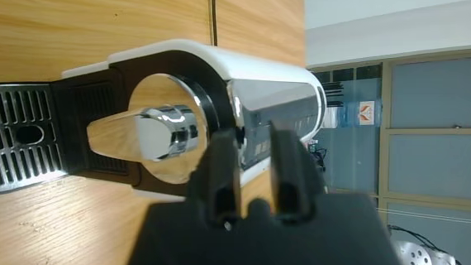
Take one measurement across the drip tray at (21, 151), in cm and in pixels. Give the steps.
True size ≈ 8.1 cm
Edges: (20, 84), (23, 186)
Apparent size = sqrt((23 - 20)^2 + (186 - 84)^2) = 102 px
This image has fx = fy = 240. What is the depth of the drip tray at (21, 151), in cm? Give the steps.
Distance from the camera = focal length * true size / apparent size = 240 * 8.1 / 102 = 19.1 cm
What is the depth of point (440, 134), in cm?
171.9
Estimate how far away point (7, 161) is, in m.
0.185
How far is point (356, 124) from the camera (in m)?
1.920
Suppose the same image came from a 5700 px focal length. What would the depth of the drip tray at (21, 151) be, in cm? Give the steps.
Distance from the camera = focal length * true size / apparent size = 5700 * 8.1 / 102 = 452.6 cm
